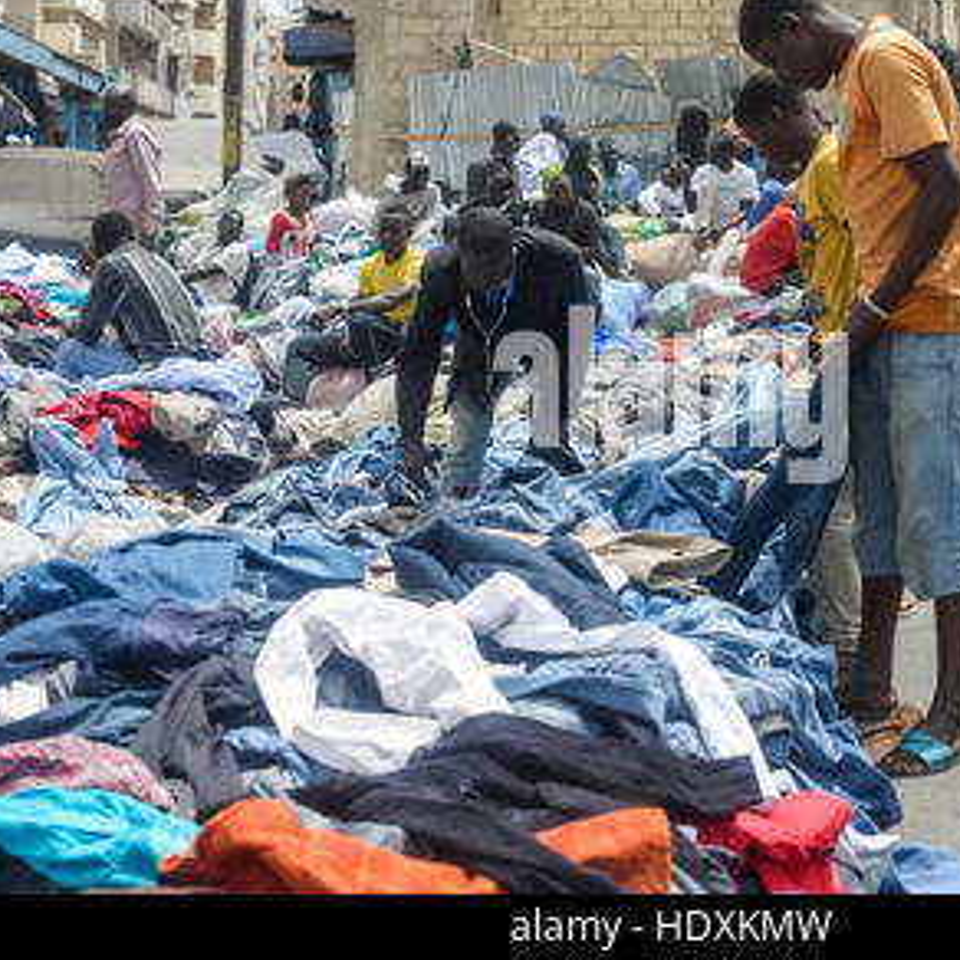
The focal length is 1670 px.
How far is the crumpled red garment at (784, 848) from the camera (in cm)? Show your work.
Endpoints: (695, 830), (842, 834)
True size ≈ 28.2 cm
Apparent size = sqrt((842 - 695)^2 + (834 - 830)^2) = 147 px
Distance from the camera = focal length * true size / apparent size = 1670 * 28.2 / 147 = 320.4 cm
